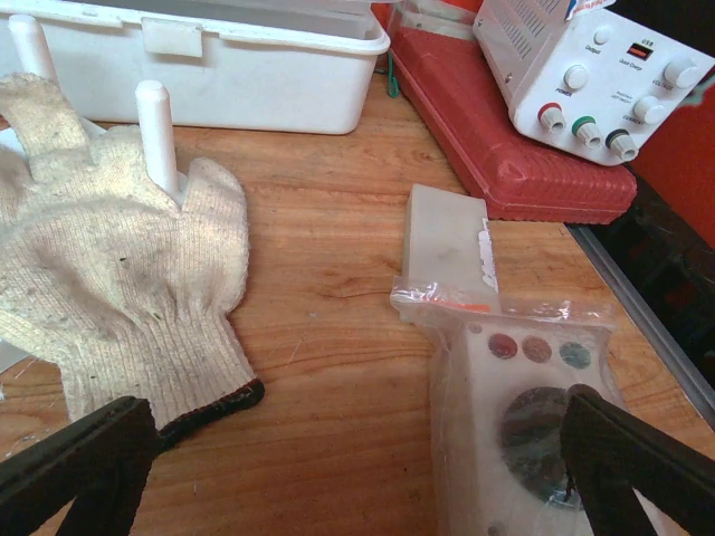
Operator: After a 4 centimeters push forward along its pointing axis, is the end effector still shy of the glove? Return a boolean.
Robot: True
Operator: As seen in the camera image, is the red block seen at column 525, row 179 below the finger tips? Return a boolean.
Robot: False
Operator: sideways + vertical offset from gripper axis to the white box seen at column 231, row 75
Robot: Left 8.1 centimeters and up 5.7 centimeters
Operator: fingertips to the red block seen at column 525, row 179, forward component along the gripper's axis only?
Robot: Approximately 19.3 centimeters
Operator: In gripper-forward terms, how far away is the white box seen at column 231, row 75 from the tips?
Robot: Approximately 22.2 centimeters
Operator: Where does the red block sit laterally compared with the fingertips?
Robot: Right 10.1 centimeters
